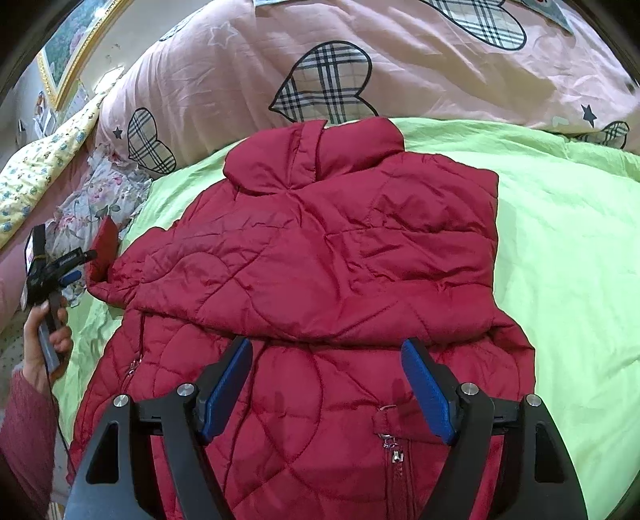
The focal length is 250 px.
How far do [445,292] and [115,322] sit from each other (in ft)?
1.62

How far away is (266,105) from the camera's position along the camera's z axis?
36.4cm

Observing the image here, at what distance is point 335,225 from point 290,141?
0.603ft

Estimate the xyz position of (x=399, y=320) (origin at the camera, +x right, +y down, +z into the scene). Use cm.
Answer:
(5.2, 3.3, 16.3)

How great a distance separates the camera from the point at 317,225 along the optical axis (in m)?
0.24

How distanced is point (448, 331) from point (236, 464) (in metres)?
0.19

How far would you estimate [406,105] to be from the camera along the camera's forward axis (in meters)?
0.32

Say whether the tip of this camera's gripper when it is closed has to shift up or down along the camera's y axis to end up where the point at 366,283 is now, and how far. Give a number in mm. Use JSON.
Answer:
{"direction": "up", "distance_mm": 28}

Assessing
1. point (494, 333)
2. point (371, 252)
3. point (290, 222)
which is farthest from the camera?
point (290, 222)

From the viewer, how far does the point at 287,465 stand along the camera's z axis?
131 millimetres

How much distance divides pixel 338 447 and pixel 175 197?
544 millimetres

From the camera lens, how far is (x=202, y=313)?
0.714 ft

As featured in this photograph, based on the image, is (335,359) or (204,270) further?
(204,270)

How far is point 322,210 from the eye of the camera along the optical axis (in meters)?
0.24

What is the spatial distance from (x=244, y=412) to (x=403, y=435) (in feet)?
0.40

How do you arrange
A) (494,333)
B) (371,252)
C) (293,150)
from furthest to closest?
(293,150)
(371,252)
(494,333)

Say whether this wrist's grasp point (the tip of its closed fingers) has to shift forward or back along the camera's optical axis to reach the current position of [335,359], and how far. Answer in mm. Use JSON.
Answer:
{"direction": "forward", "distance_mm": 42}

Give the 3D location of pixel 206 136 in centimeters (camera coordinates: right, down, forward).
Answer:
(-25.3, -29.1, 42.7)

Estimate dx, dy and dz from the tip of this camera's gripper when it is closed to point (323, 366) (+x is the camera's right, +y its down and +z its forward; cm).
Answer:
(-0.2, 3.3, 4.4)

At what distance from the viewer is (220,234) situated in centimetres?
25.8

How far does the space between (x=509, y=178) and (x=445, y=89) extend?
180 millimetres

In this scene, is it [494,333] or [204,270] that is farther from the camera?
[204,270]

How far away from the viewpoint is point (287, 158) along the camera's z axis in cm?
32.3

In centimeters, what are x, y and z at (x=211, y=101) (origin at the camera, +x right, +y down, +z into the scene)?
(-21.8, -33.0, 35.4)

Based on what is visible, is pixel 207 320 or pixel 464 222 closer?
pixel 464 222

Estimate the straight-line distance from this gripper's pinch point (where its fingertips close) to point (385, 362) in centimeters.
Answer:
5.2

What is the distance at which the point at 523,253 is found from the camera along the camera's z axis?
0.19 metres
